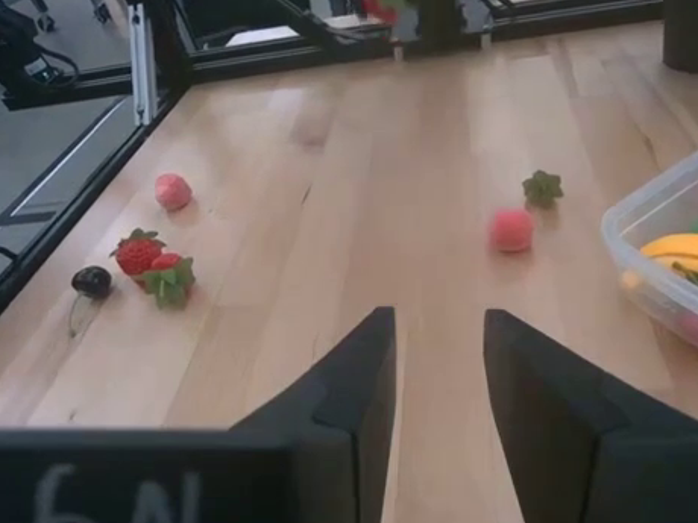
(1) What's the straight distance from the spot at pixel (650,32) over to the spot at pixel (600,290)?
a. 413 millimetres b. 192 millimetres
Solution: a.
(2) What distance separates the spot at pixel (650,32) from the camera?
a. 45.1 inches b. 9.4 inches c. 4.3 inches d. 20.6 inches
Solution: d.
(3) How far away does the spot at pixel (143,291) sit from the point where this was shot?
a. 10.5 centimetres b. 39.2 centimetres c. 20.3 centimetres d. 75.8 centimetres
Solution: b.
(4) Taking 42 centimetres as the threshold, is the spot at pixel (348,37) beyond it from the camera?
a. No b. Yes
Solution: b.
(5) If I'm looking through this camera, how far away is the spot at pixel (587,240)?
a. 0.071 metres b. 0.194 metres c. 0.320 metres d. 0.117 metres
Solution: c.
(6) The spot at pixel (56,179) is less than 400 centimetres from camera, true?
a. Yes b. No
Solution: a.
